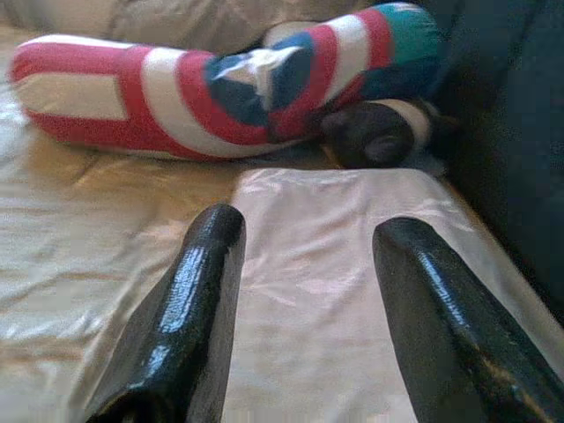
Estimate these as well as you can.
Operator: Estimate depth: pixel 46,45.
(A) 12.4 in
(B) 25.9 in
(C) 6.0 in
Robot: B
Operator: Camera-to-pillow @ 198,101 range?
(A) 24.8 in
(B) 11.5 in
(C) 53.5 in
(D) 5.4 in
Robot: A
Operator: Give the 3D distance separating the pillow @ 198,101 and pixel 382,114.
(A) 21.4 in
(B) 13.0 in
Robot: B
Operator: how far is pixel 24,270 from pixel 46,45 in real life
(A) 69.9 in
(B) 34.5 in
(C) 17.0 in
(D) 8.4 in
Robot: C
